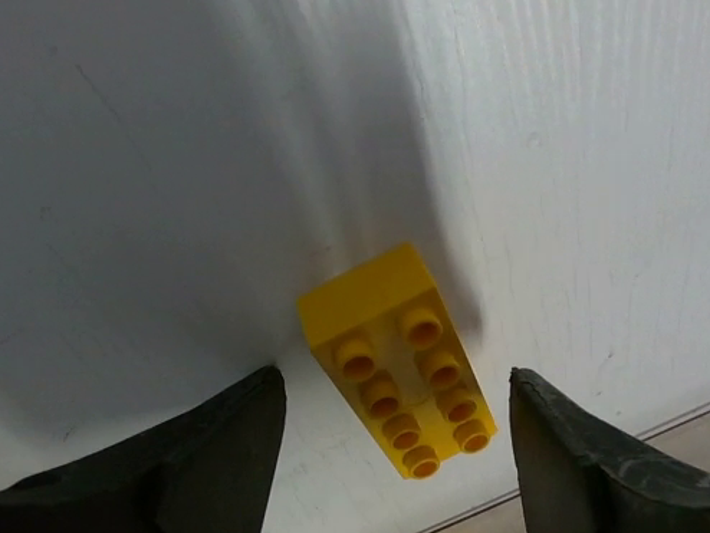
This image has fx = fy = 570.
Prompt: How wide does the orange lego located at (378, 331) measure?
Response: about 3.1 cm

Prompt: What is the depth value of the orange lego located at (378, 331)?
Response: about 12.7 cm

